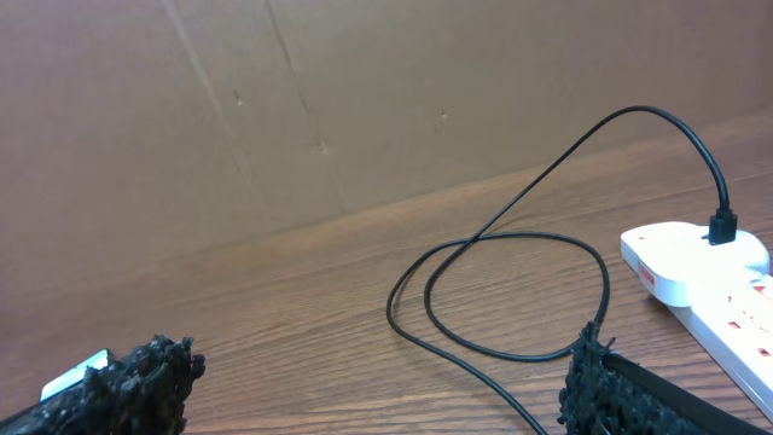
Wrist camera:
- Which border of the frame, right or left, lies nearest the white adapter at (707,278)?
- Right.
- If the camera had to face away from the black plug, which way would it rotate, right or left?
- Left.
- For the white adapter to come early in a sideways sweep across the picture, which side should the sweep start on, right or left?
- Right.
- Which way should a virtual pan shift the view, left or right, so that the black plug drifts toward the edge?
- Left.
